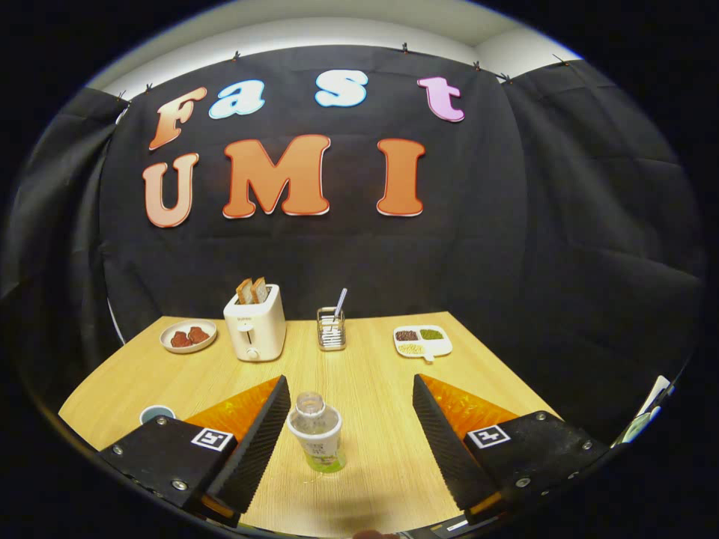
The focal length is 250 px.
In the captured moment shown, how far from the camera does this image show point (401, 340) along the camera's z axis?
60.4 centimetres

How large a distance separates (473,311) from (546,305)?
29.0 centimetres

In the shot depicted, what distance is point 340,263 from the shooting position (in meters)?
0.76

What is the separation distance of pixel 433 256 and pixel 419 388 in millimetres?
686

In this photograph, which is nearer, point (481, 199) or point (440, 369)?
point (440, 369)

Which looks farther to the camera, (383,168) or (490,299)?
(490,299)

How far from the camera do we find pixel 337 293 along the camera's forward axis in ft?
2.56

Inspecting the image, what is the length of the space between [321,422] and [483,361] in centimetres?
47.6

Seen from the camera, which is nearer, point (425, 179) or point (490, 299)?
point (425, 179)

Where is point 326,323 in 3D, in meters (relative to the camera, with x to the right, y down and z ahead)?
(-0.089, 0.166, 0.636)

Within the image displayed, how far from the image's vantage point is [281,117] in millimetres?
628

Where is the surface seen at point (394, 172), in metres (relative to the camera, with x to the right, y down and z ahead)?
(0.109, -0.344, 0.700)

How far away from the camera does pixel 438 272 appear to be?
78.6 cm

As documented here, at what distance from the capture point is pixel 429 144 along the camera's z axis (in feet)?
2.25

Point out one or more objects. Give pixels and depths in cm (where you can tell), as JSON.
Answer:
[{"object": "wooden table", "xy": [376, 359], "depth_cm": 54.2}, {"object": "small clear bottle", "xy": [316, 432]}, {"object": "dark cup", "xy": [156, 413]}, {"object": "wire utensil holder", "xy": [331, 327]}, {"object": "white divided dish", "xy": [422, 340], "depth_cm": 59.8}]

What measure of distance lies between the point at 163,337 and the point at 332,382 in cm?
54.4

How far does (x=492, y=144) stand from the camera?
69.1cm

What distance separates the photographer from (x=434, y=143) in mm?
685
